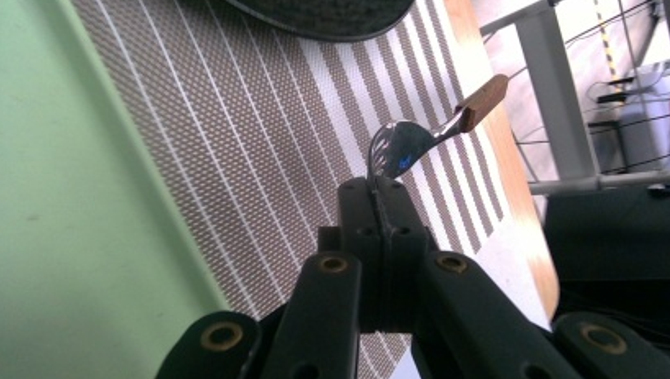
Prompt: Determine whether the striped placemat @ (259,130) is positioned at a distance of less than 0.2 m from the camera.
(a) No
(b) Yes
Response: b

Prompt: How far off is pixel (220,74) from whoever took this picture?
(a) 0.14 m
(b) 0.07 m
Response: a

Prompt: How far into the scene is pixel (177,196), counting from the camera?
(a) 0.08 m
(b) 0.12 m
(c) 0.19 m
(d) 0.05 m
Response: b

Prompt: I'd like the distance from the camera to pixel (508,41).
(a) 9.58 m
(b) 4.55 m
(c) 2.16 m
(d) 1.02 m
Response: c

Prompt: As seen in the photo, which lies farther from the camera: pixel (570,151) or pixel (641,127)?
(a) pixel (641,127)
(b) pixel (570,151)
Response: a

